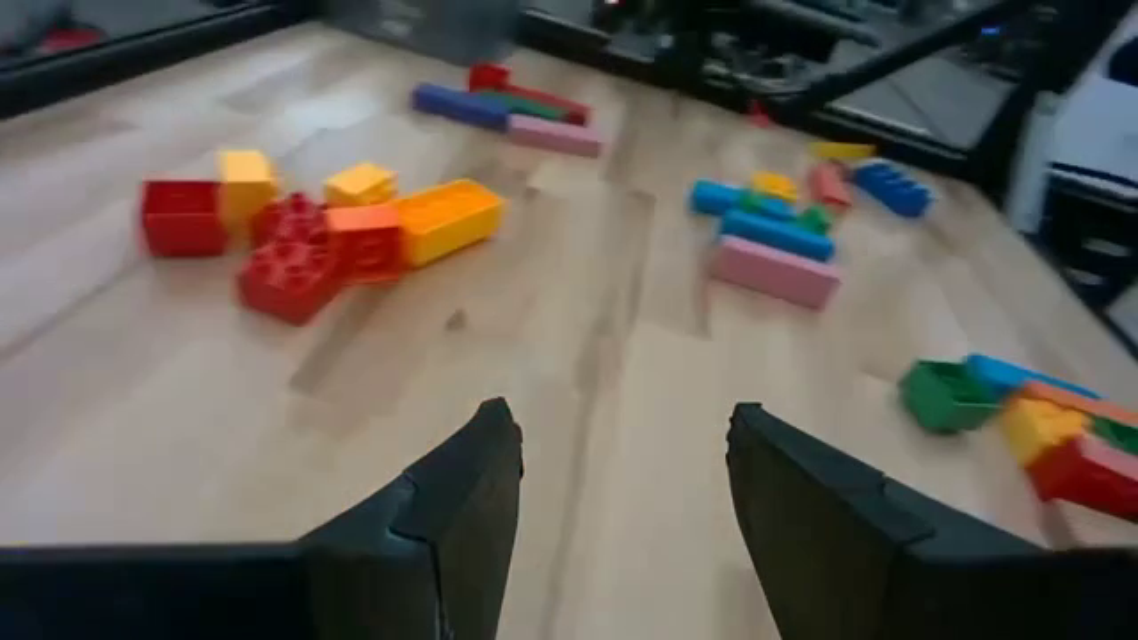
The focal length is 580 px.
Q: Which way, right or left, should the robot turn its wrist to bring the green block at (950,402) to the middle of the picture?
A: Right.
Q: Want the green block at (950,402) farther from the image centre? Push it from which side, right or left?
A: Left.
